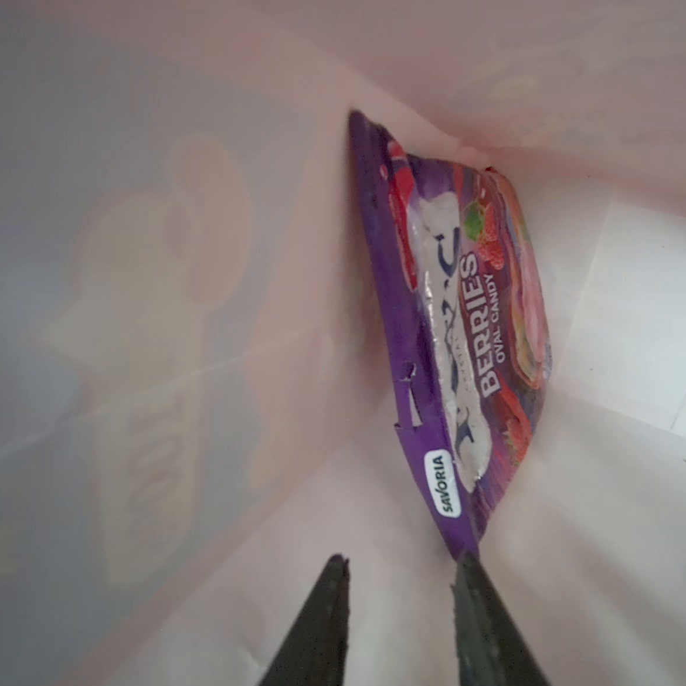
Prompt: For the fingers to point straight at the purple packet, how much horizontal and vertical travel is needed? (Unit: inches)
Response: Move 0.4 inches right and 2.7 inches up.

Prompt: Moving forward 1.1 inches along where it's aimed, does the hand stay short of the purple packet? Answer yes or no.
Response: yes

